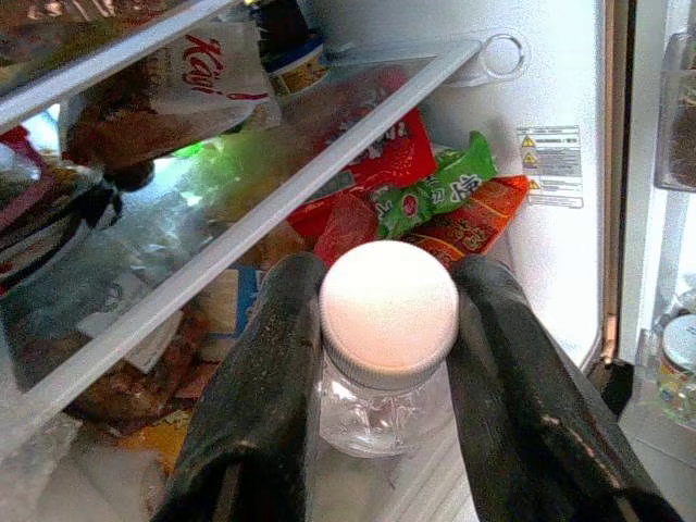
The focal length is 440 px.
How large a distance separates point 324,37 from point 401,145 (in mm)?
214

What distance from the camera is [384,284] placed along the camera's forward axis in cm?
8.6

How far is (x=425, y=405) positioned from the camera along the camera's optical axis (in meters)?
0.11

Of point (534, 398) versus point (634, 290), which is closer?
point (534, 398)

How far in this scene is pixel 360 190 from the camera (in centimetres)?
47.4

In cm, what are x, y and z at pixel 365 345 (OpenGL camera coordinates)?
(0.3, -1.5, -8.0)

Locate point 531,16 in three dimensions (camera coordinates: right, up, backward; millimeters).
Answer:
(170, 230, -413)

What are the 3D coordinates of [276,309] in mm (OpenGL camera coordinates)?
(-13, -8, -77)

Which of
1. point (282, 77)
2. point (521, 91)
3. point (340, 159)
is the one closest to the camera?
point (340, 159)

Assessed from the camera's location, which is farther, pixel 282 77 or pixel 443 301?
pixel 282 77

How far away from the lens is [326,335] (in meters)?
0.08

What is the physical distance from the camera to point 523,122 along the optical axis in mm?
487

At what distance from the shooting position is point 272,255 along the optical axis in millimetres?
471

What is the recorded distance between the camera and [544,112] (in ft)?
1.53

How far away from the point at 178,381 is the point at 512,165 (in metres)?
0.44

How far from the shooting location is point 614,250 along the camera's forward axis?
0.53 meters

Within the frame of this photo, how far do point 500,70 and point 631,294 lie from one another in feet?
1.06

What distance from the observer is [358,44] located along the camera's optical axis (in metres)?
0.55

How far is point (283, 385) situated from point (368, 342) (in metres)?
0.02

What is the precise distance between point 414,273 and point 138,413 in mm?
395

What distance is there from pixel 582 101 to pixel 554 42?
0.06m

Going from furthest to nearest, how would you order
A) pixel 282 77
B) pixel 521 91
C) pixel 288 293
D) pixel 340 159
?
pixel 282 77
pixel 521 91
pixel 340 159
pixel 288 293
